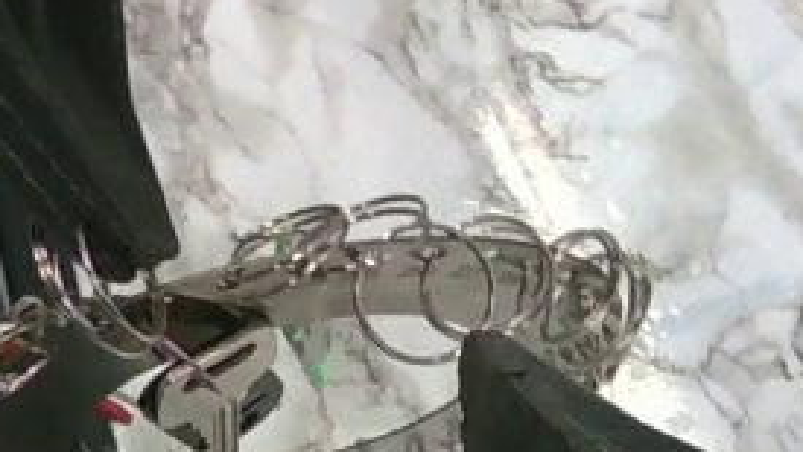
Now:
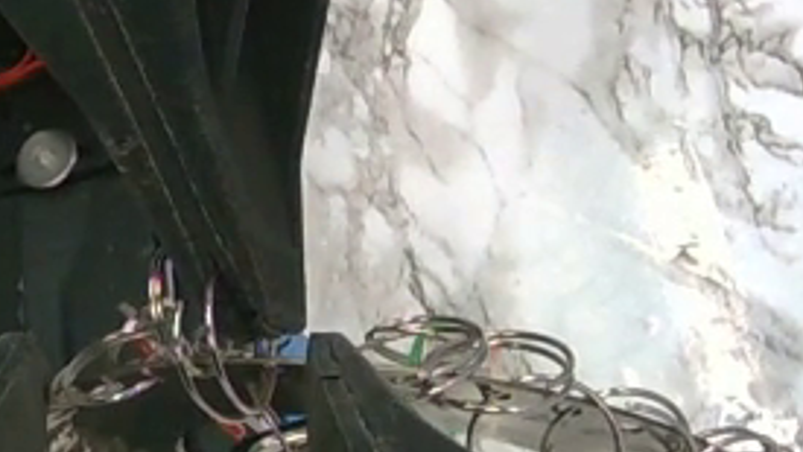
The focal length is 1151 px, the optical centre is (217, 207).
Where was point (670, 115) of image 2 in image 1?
[460, 65]
